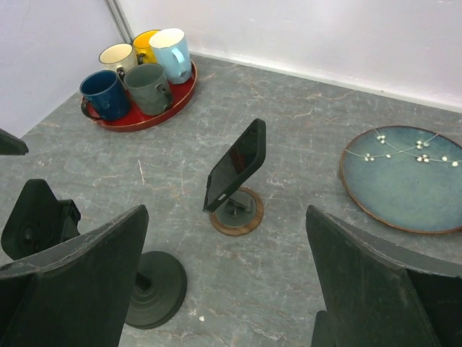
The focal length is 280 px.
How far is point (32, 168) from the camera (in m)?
0.63
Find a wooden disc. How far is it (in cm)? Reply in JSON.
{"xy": [227, 230], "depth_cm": 46.1}
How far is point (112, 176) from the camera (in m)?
0.58
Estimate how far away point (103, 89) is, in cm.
67.7
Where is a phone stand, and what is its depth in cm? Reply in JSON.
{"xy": [238, 216], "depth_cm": 46.8}
